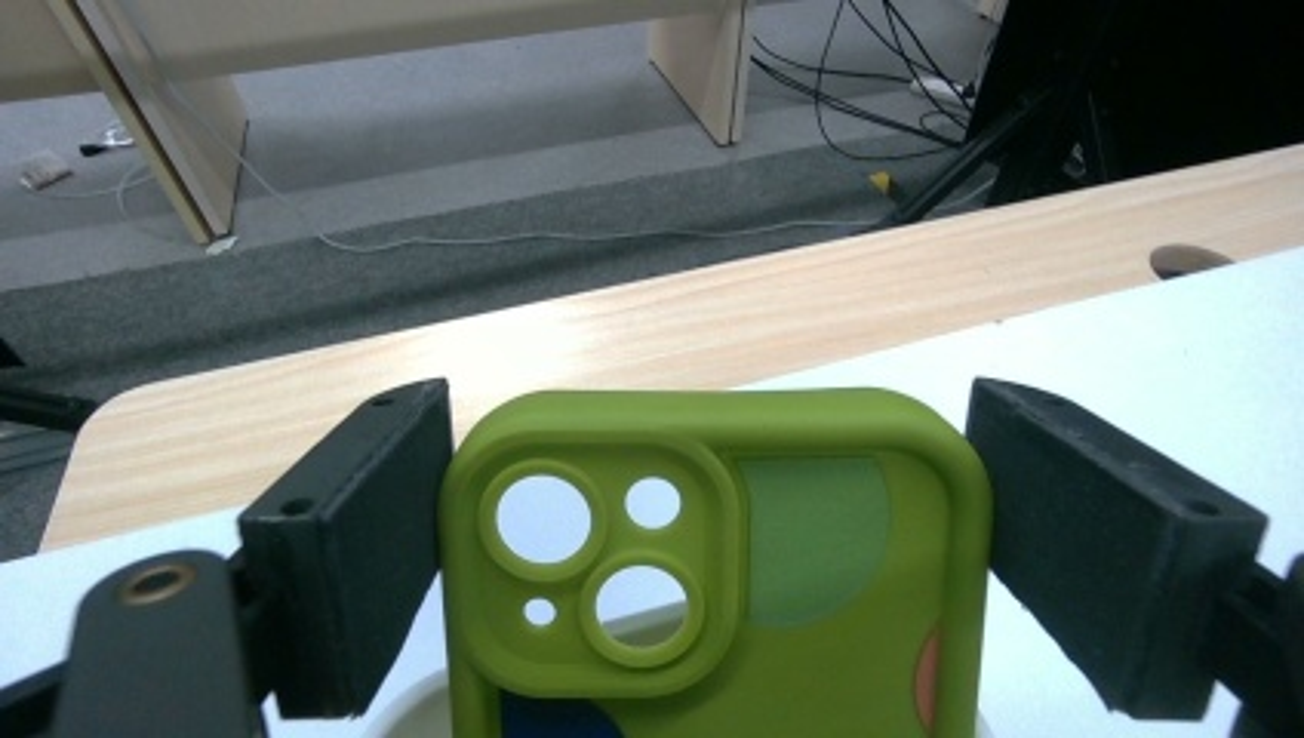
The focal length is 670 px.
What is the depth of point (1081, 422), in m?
0.084
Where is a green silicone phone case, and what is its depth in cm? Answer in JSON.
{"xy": [816, 530], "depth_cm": 8.9}
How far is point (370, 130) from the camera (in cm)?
172.6
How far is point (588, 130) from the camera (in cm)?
172.3
